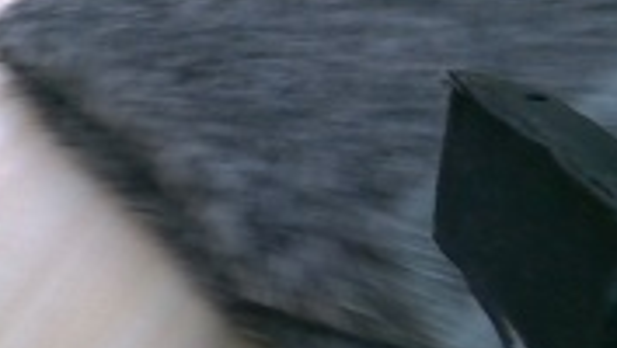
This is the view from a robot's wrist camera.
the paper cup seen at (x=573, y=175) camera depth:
can't see any paper cup
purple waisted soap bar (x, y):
not in this picture
3D distance between the surface at (x=88, y=346) and the surface at (x=277, y=43):
0.08 meters
cloth pixel:
(x=353, y=123)
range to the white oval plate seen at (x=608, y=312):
not in this picture
the surface at (x=308, y=168) distance from viewpoint:
0.17 meters
